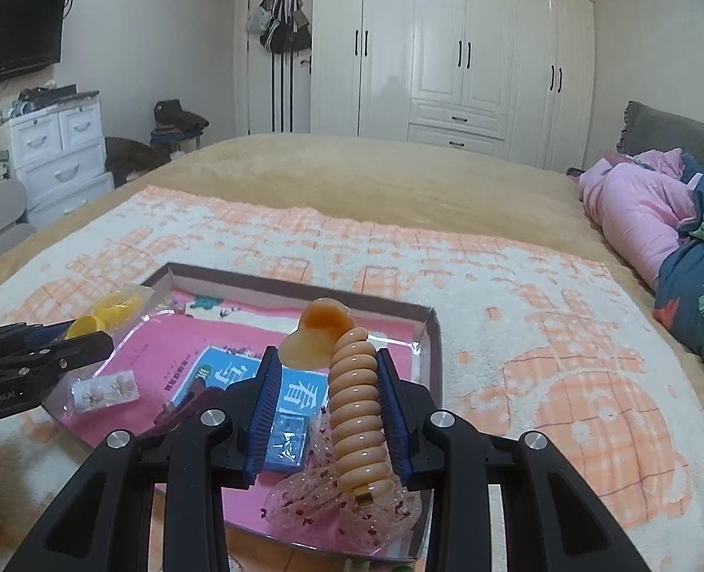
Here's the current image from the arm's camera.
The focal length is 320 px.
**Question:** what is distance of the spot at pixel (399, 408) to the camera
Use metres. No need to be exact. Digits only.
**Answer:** 0.09

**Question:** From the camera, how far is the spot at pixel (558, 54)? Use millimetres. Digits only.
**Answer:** 1641

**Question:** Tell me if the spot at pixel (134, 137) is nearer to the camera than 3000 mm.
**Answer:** Yes

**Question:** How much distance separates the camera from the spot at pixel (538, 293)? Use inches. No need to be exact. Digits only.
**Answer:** 16

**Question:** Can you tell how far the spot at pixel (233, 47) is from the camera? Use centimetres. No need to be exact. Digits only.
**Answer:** 245

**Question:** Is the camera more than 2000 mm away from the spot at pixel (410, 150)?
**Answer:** No

